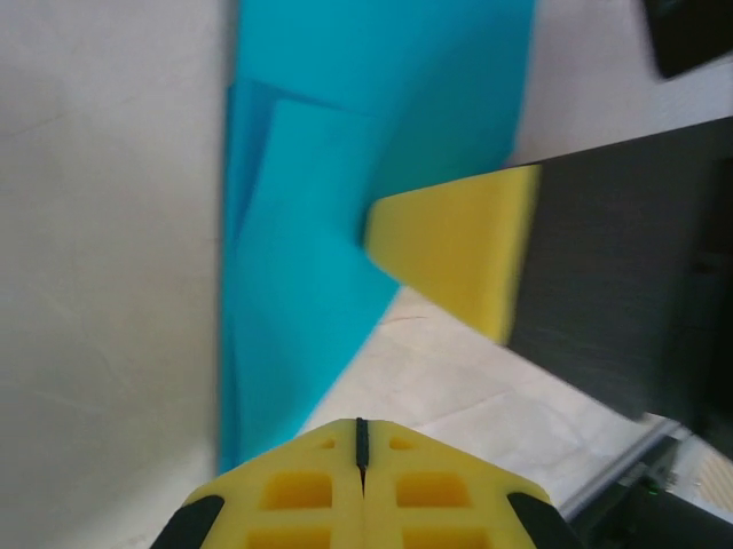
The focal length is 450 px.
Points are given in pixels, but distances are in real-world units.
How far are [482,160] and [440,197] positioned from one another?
51 millimetres

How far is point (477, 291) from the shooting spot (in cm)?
8.8

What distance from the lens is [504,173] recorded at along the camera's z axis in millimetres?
84

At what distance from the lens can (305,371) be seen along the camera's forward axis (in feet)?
0.360

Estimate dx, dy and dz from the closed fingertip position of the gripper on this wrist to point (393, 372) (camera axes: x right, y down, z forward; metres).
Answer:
(0.009, -0.007, 0.040)

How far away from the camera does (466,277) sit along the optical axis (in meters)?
0.090

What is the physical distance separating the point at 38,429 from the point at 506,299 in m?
0.086

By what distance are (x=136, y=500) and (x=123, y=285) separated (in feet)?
0.149

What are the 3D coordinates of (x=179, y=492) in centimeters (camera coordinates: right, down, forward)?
(-3.9, 4.7, 9.6)

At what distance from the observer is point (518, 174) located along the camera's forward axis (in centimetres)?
8.3

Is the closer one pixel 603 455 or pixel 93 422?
pixel 93 422

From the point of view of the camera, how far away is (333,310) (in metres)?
0.111

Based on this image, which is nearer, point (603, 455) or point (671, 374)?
point (671, 374)

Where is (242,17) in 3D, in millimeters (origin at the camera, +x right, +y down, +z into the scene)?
(-22, -47, 81)

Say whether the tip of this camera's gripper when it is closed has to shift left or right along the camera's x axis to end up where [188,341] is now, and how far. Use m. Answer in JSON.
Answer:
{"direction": "left", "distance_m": 0.035}

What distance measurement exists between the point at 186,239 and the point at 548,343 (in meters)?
0.072

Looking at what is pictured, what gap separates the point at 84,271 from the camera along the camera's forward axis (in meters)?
0.075

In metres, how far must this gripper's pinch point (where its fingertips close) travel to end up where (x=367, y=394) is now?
0.035

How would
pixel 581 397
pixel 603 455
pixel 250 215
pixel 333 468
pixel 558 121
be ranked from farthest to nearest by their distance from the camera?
pixel 603 455, pixel 581 397, pixel 558 121, pixel 250 215, pixel 333 468

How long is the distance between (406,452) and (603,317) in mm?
45

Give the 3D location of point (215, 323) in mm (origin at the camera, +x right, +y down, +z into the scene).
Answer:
(-30, 10, 93)

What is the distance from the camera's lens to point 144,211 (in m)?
0.079

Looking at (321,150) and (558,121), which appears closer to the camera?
(321,150)

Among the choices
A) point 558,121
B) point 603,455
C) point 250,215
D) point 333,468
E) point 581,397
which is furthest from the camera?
point 603,455

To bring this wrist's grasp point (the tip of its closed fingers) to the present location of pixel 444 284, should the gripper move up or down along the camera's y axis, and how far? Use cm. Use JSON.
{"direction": "up", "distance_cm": 3.3}

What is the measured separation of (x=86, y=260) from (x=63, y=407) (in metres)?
0.027

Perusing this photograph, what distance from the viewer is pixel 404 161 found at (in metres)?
0.115
